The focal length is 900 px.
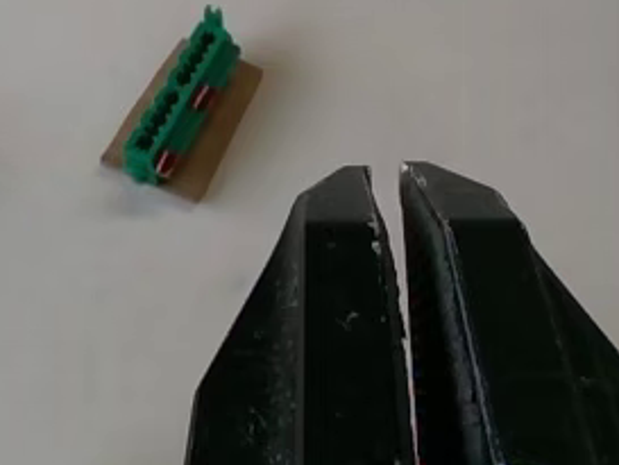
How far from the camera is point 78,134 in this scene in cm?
23.4

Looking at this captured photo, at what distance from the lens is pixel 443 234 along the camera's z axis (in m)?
0.08

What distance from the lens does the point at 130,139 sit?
21.6cm

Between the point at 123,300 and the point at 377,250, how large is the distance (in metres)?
0.14

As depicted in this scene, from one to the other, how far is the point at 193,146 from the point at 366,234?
0.16m

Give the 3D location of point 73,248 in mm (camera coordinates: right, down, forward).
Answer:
(-57, 4, 219)

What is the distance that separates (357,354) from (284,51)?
0.621 feet

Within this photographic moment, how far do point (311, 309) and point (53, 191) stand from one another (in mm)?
169

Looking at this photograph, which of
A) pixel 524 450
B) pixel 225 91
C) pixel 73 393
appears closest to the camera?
pixel 524 450

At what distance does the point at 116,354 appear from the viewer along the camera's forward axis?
20.5cm

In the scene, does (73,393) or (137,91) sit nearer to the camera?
(73,393)

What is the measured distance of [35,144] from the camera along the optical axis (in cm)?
23.2

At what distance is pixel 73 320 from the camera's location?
210 mm

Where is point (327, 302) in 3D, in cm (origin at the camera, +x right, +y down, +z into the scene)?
(0.1, 0.5, 7.2)

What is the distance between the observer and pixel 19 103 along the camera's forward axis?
23.8 cm

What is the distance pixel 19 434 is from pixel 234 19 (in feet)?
0.41

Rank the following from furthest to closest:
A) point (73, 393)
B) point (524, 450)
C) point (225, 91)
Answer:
point (225, 91)
point (73, 393)
point (524, 450)

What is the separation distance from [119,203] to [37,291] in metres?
0.03

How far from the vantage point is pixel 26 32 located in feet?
0.81

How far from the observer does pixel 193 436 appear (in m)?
0.07

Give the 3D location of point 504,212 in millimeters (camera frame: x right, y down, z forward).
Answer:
(18, -2, 82)

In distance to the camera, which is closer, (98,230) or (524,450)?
(524,450)
